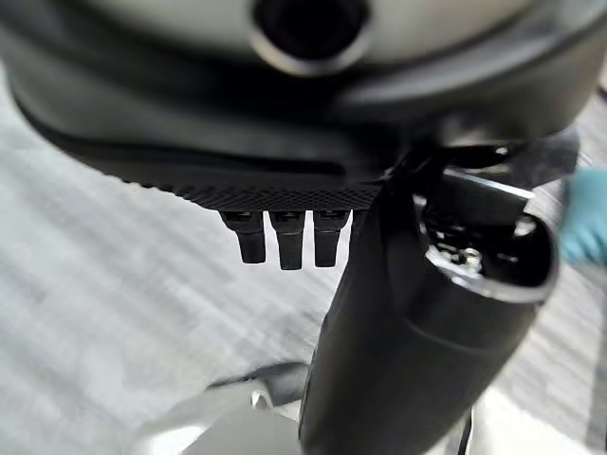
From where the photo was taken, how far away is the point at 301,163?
6.0 centimetres

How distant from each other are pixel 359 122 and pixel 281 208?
0.148 ft

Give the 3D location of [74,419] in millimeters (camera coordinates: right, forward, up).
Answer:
(-397, 465, -297)

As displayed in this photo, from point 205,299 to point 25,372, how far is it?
0.298m

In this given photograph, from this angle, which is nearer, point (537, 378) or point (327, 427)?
point (327, 427)

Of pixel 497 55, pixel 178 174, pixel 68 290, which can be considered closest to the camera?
pixel 497 55

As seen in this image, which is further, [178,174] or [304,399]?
[304,399]

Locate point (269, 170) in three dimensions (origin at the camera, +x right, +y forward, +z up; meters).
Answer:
(-0.010, 0.062, 0.015)

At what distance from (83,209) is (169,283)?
21.3 cm

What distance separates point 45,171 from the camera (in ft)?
1.776

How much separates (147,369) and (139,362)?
18 millimetres

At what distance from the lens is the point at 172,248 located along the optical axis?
1.834 ft

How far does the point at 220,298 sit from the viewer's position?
0.557 metres

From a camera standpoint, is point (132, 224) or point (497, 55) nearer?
point (497, 55)

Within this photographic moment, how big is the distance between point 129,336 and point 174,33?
59.9 centimetres

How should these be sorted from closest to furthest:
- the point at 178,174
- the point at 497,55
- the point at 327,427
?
the point at 497,55 → the point at 178,174 → the point at 327,427

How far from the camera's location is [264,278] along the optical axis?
22.97 inches

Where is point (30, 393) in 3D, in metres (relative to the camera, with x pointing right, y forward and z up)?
(-0.466, 0.459, -0.254)

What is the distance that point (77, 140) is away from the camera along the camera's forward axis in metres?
0.058

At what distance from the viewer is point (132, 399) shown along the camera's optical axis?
1.607 feet

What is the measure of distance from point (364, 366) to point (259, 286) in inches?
20.67

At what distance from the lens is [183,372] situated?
517 mm

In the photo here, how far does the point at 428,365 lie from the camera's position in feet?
0.205
